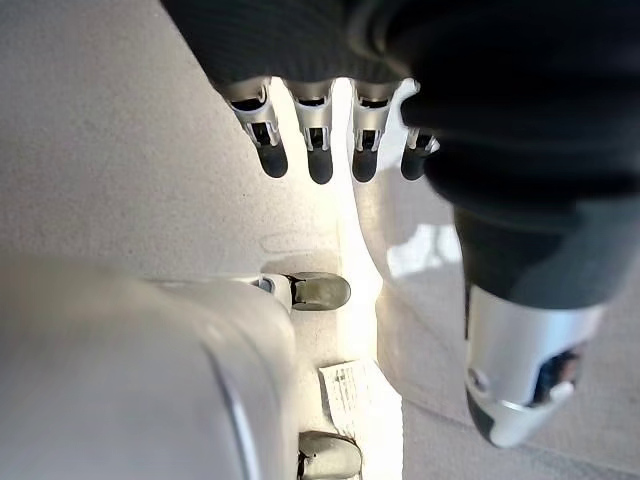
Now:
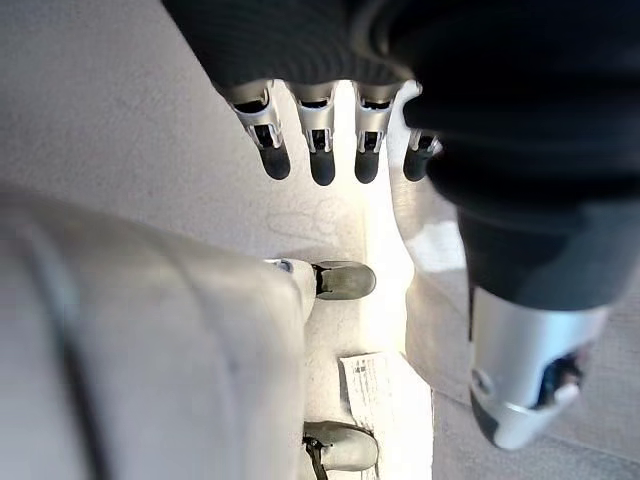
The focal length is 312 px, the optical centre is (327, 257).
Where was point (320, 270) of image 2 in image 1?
[294, 281]
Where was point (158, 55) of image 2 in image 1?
[126, 77]
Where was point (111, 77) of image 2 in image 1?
[79, 101]
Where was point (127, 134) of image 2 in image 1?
[97, 156]
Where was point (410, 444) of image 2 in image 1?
[391, 448]
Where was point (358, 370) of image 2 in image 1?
[337, 379]
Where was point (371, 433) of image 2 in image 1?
[353, 441]
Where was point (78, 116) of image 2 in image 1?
[48, 141]
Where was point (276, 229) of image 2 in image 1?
[250, 244]
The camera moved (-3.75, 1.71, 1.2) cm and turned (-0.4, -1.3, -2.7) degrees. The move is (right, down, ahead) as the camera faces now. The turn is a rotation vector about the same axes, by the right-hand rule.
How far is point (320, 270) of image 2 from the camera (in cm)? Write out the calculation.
Same point in image 1: (294, 281)
Lens distortion: small
With the camera's turn undone = (294, 281) rotated by (0.4, 1.3, 2.7) degrees = (300, 277)
Parallax in x = 300 - 320 = -20 px
Pixels from centre = 300 - 327 = -27 px
Depth = (focal length · move right - pixels from centre · move ahead) / parallax = (312 · (-3.75) - (-27) · 1.2) / (-20) = (-1170 - (-32.4)) / (-20) = -1137.6 / (-20) = 56.9 cm
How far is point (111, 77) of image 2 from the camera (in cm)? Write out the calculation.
Same point in image 1: (79, 101)
Lens distortion: small
With the camera's turn undone = (79, 101) rotated by (0.4, 1.3, 2.7) degrees = (97, 90)
Parallax in x = 97 - 111 = -14 px
Pixels from centre = 97 - 327 = -230 px
Depth = (focal length · move right - pixels from centre · move ahead) / parallax = (312 · (-3.75) - (-230) · 1.2) / (-14) = (-1170 - (-276)) / (-14) = -894 / (-14) = 63.9 cm
